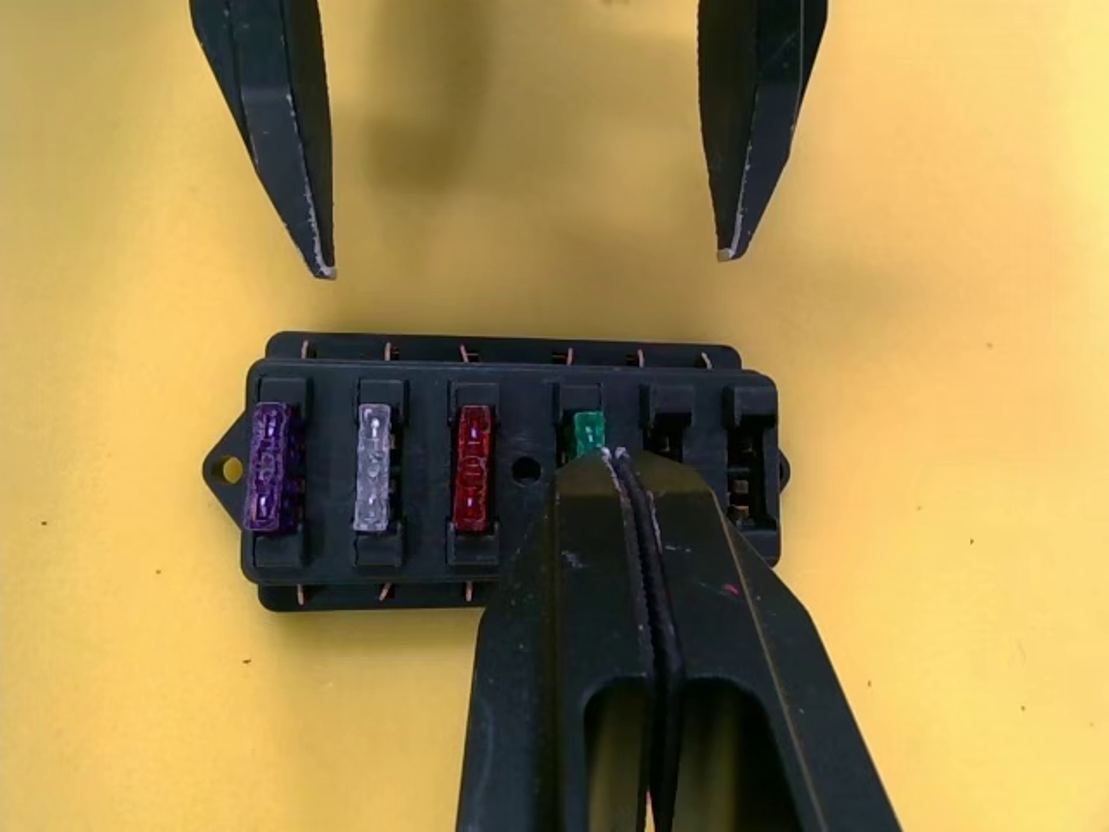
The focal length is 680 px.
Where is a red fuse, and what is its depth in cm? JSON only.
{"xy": [475, 416], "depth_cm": 11.0}
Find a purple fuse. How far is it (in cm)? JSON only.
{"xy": [271, 512], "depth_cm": 10.0}
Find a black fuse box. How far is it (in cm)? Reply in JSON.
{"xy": [683, 403], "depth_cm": 11.6}
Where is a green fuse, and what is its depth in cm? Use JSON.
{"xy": [591, 420], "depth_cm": 11.3}
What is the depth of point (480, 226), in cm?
14.3
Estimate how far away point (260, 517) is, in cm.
9.9
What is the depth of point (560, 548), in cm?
6.7
